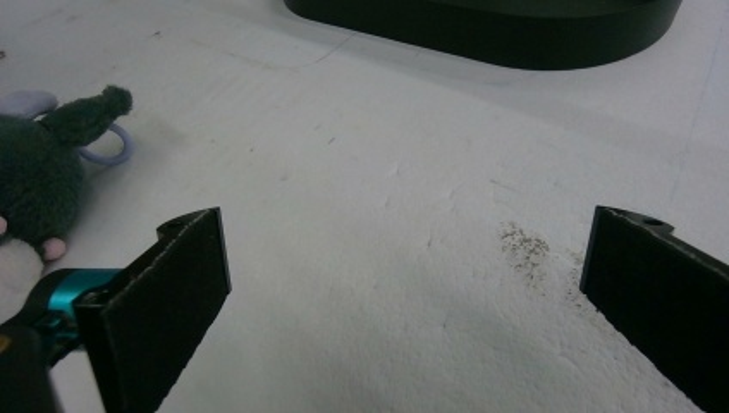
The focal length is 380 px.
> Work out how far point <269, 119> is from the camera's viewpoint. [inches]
8.5
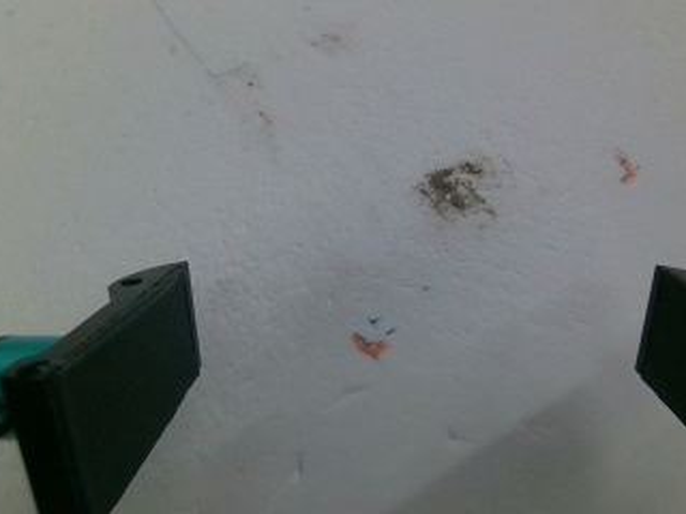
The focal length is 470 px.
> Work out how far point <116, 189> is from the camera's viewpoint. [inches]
5.5
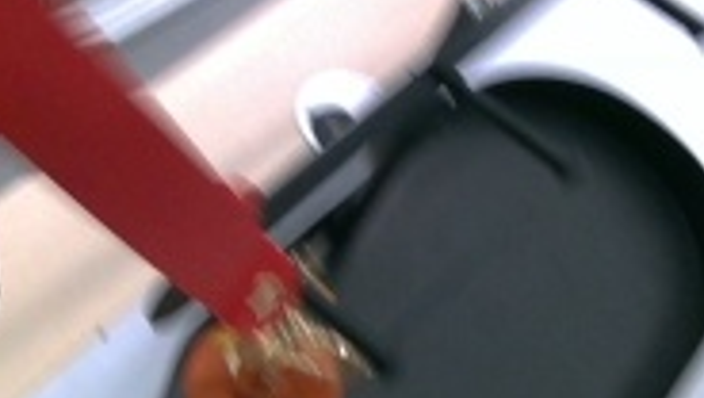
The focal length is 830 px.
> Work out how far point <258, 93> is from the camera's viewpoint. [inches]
17.1
